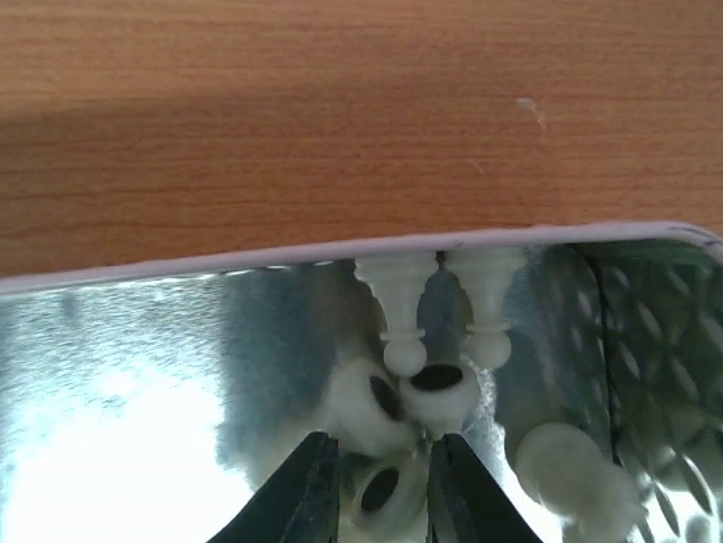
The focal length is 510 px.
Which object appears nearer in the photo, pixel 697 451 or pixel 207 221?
pixel 697 451

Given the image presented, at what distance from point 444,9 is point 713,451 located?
0.320 ft

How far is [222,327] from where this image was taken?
10.7 cm

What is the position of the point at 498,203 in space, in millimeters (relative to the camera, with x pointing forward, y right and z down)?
(111, 30, -15)

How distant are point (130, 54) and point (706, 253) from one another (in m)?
0.11

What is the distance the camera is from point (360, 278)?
0.10m

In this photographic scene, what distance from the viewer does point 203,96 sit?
11.0 centimetres

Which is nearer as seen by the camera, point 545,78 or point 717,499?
point 717,499

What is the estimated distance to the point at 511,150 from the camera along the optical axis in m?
0.11

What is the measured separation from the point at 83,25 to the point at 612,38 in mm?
114

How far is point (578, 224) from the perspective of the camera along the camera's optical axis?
111mm

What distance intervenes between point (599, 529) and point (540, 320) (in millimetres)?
41

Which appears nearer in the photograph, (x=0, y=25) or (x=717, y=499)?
(x=717, y=499)

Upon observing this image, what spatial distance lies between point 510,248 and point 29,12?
109 millimetres

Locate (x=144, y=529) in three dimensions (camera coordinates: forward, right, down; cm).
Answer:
(10.9, -4.6, 5.5)

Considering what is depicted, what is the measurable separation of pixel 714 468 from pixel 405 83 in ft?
0.30

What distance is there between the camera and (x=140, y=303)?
0.351ft

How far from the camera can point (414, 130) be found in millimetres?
111

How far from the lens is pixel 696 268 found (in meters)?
0.07

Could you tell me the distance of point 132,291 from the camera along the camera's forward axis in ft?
0.35

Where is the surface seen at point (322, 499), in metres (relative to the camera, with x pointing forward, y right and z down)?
(0.074, -0.006, 0.033)
